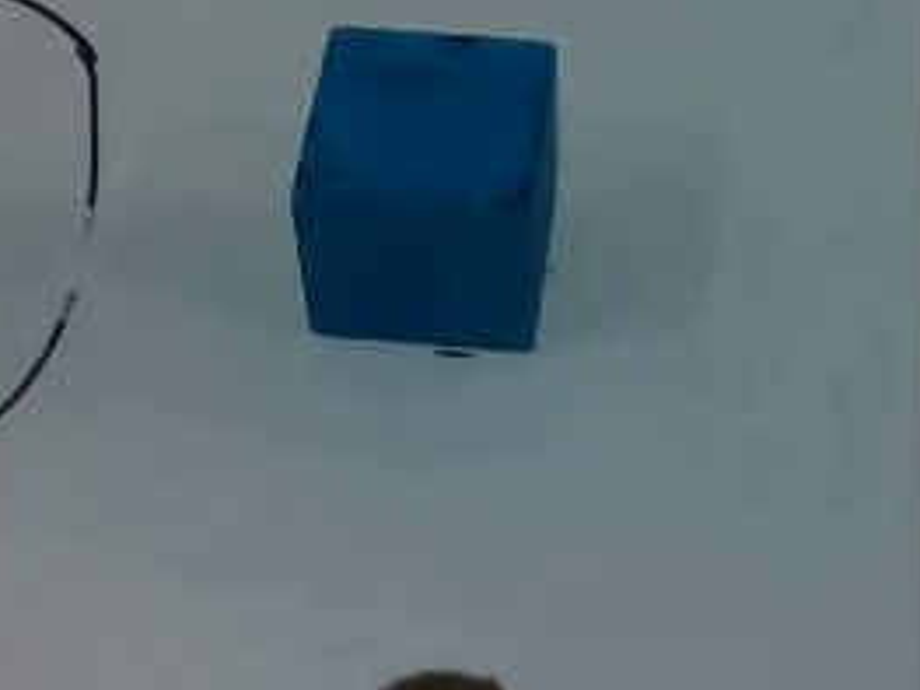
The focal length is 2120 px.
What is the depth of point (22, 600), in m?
0.428
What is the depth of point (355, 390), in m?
0.459
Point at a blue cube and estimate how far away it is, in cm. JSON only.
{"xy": [428, 162], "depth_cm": 43.1}
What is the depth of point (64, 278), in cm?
48.0
